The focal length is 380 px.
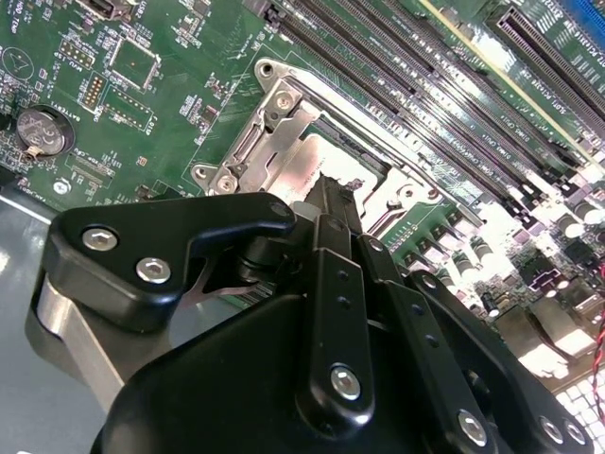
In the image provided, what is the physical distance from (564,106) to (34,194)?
0.809ft

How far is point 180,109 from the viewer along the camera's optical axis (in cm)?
16.0

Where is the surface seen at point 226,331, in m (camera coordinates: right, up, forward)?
(-0.014, -0.020, 0.071)

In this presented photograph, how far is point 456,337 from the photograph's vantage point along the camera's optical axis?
3.90 inches

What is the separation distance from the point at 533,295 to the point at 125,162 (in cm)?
22.6

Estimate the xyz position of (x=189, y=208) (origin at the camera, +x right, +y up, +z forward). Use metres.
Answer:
(-0.028, 0.004, 0.094)

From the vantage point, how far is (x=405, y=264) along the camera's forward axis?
0.644 feet

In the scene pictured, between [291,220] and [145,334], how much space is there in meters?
0.06

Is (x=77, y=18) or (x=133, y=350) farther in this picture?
(x=77, y=18)

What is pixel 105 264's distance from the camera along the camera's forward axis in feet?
0.22

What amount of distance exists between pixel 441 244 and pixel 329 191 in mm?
75

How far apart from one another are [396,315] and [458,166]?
0.335ft

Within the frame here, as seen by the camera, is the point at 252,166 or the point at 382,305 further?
the point at 252,166

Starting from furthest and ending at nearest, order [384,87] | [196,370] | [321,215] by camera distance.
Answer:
1. [384,87]
2. [321,215]
3. [196,370]

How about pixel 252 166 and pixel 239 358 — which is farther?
pixel 252 166

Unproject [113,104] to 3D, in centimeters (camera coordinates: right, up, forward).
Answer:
(-8.1, 5.2, 16.0)

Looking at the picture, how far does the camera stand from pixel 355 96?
0.15 meters

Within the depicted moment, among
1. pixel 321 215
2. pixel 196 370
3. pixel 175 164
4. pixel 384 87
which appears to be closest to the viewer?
pixel 196 370

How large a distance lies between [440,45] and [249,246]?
0.352 feet

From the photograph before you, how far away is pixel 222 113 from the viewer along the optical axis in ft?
0.53

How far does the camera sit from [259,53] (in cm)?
14.8

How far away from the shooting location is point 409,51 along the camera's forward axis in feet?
0.47

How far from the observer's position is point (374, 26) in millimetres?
138
